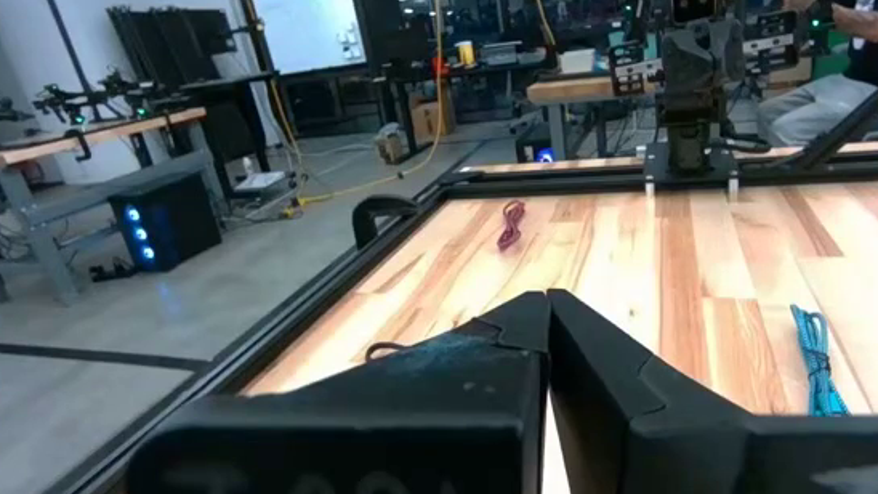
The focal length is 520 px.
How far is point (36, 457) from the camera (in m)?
1.698
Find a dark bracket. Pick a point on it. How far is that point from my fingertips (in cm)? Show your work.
Where the fingertips would meet: at (542, 314), depth ~ 11.0 cm
Dark bracket: at (380, 207), depth ~ 74.1 cm
Forward = object depth - fingertip depth = 74.1 - 11.0 = 63.1 cm
Right of the fingertips ~ -17.2 cm
Down from the fingertips ~ -4.2 cm
Straight-line distance = sqrt(forward**2 + right**2 + down**2) = sqrt(63.1**2 + (-17.2)**2 + (-4.2)**2) = 65.5 cm
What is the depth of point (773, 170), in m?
0.695
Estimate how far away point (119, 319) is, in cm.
258.7
